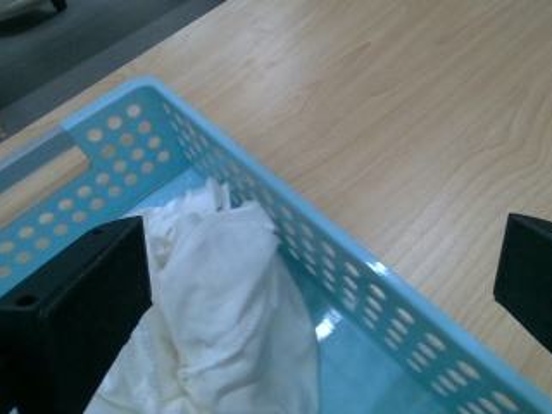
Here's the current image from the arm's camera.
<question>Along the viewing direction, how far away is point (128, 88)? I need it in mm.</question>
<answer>247</answer>
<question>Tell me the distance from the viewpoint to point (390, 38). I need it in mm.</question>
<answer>363</answer>
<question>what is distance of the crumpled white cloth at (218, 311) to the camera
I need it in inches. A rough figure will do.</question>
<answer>6</answer>
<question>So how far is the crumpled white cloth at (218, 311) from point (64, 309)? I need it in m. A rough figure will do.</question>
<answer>0.09</answer>
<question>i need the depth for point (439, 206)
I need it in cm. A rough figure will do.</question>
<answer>26</answer>
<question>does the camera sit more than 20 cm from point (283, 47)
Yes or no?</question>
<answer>yes</answer>
